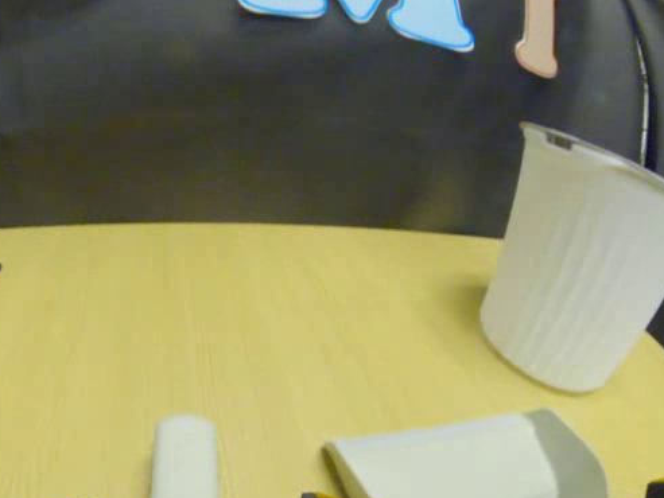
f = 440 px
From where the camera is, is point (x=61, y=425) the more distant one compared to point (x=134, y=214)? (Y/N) N.
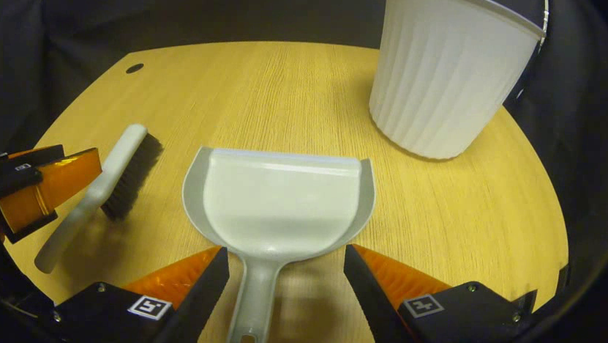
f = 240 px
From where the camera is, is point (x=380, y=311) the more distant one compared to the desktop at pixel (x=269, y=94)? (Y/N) N.
